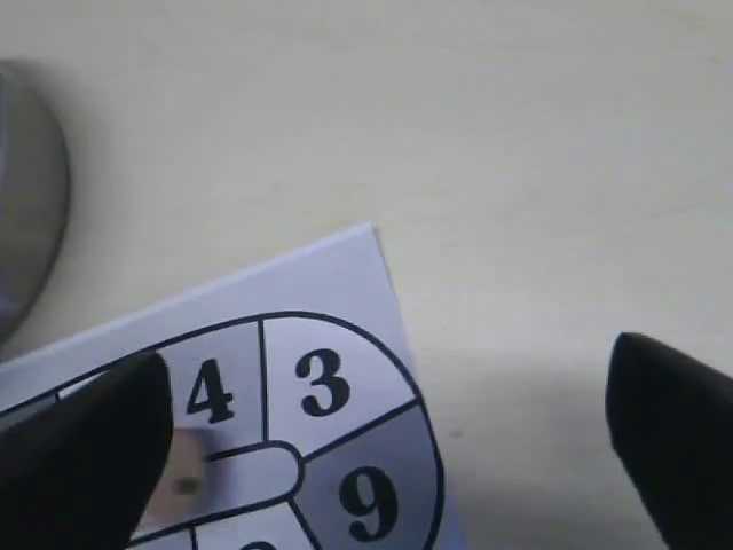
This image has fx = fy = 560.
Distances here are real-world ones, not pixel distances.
| straight-line distance pixel <202, 480> to pixel <105, 163> | 0.190m |
| range to pixel <202, 480> | 0.107m |
| more remote of pixel <412, 267> and pixel <100, 47> | pixel <100, 47> |
| pixel <550, 167>/pixel <105, 163> closer to camera | pixel <550, 167> |
| pixel <369, 416> distance from lens | 0.193m |
| line length pixel <412, 267> to pixel <100, 47> | 0.192m |
| viewer distance to pixel <519, 243> | 0.191m |
| pixel <519, 243> distance from pixel <369, 416> | 0.078m |
